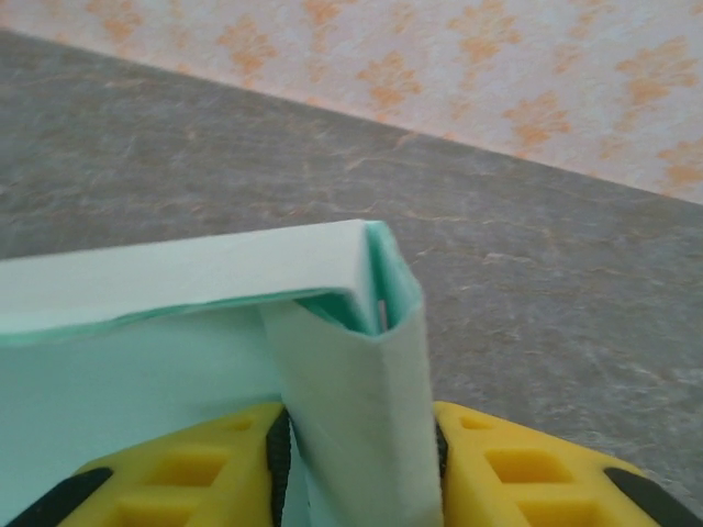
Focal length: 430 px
Can you tell how far the point at (x=93, y=94) is from the camera?
A) 18.6 centimetres B) 38.4 centimetres
Answer: B
camera to the point at (x=303, y=46) distance pls
A) 22.6 centimetres B) 40.1 centimetres
Answer: B
Does the point at (x=667, y=414) or the point at (x=610, y=255) sit farther from the camera?
A) the point at (x=610, y=255) B) the point at (x=667, y=414)
Answer: A
